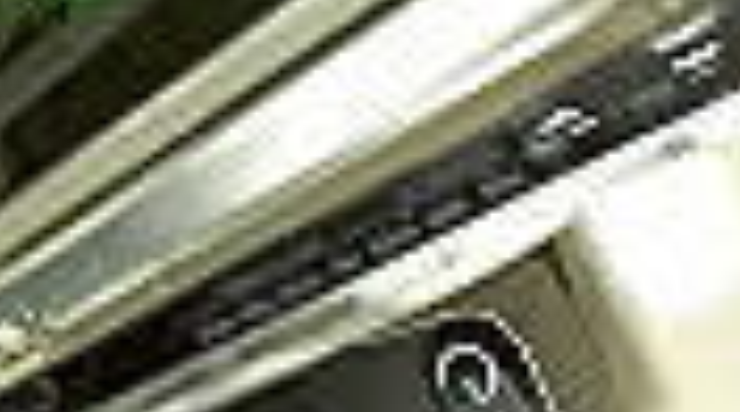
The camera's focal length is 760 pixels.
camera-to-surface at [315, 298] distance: 28 cm
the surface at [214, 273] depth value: 26 cm
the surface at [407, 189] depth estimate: 23 cm
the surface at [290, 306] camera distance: 28 cm
